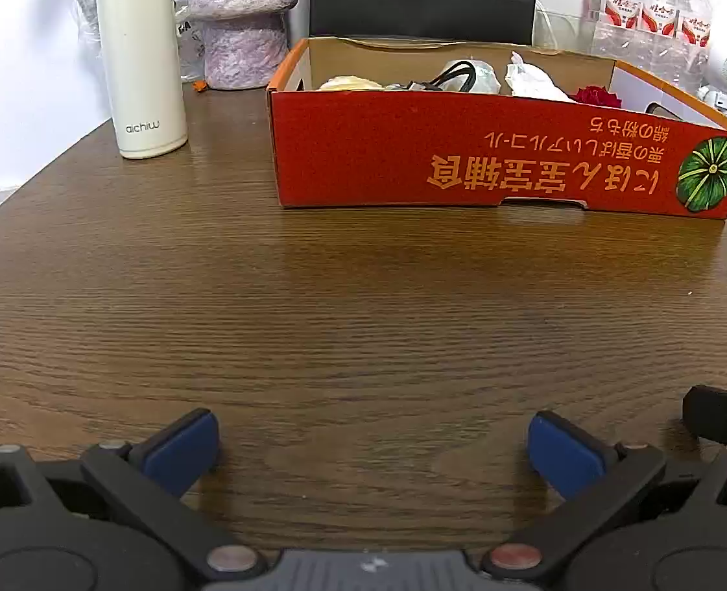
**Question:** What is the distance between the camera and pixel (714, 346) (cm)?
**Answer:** 18.6 cm

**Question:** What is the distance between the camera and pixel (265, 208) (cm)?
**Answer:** 28.5 cm

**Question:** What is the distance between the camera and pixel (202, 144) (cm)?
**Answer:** 38.3 cm

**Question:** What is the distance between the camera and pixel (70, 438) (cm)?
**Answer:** 15.2 cm

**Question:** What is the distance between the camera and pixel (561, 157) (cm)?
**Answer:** 26.0 cm

